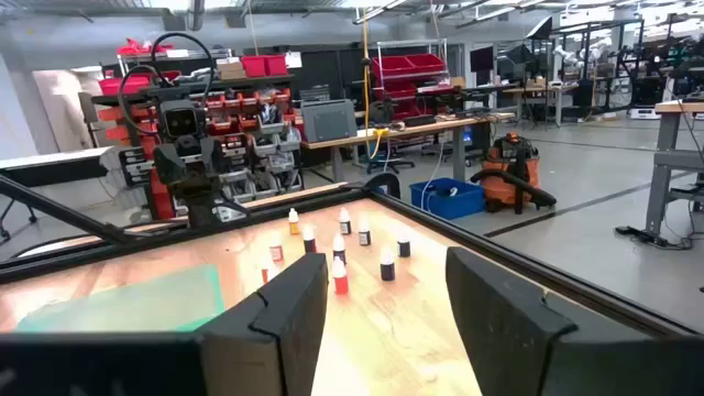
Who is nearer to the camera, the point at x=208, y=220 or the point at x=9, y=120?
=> the point at x=208, y=220
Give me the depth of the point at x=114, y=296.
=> 1.5 feet
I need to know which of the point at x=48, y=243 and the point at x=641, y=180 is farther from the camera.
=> the point at x=641, y=180
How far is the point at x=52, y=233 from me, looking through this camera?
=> 10.7 feet
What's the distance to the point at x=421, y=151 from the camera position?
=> 16.1 feet
